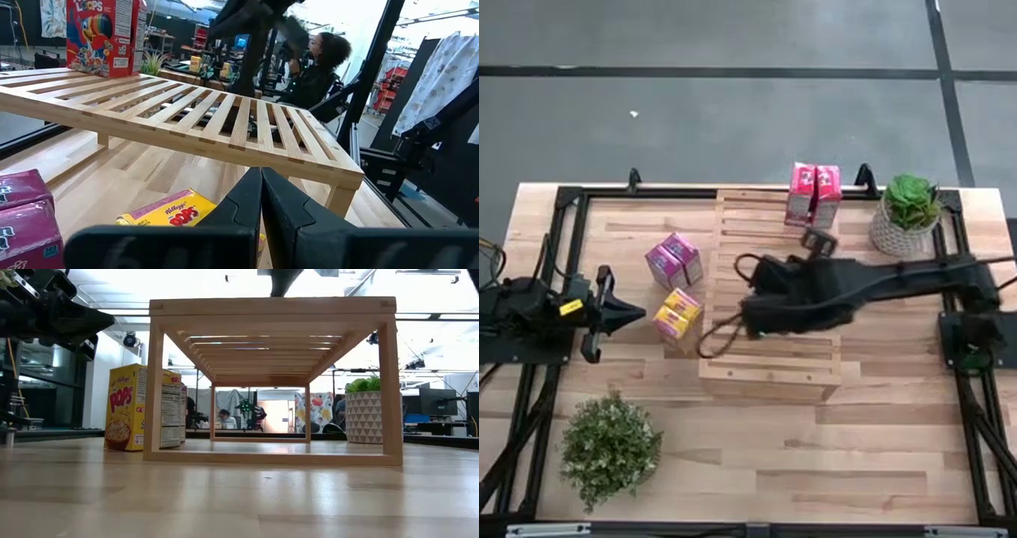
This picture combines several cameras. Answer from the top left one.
How far laterally do the gripper fingers have to travel to be aligned with the yellow box @ (180, 217) (m)? -> 0.057 left
Teleop question: on the wrist feed, do I drive up or down to aim at the yellow box @ (180, 217)? -> down
If the end effector travels 0.084m straight along where it's pointed, does it stop short of the yellow box @ (180, 217)? -> No.
